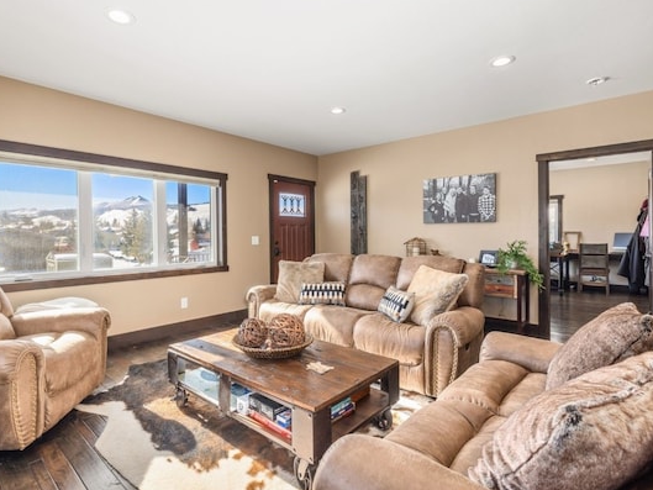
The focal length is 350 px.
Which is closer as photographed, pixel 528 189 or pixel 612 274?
pixel 528 189

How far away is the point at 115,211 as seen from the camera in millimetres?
3631

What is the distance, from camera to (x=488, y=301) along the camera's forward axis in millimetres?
4655

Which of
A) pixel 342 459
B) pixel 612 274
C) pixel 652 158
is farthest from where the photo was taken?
pixel 612 274

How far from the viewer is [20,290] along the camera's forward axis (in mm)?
2899

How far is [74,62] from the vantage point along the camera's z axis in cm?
260

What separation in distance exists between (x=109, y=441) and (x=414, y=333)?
209 centimetres

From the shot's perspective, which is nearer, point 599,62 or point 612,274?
point 599,62

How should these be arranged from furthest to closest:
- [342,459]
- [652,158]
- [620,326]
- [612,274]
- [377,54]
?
[612,274]
[652,158]
[377,54]
[620,326]
[342,459]

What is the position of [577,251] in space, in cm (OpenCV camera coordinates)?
(492, 12, 742)

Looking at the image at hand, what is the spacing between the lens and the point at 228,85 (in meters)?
3.14

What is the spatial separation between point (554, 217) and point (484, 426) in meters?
7.73

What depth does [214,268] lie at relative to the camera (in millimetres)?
4486

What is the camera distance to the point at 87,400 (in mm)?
2405

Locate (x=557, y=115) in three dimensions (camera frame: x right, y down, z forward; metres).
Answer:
(2.54, -1.44, 4.11)

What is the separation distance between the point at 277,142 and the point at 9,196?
3253mm

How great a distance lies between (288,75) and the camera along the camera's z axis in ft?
9.84

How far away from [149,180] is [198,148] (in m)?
0.73

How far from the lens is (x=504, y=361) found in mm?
2051

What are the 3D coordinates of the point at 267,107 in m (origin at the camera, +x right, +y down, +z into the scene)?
(-0.65, -1.47, 3.74)

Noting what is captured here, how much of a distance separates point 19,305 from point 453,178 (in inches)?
194

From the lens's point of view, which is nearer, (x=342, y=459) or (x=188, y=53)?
(x=342, y=459)

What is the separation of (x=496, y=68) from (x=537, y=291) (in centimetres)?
258
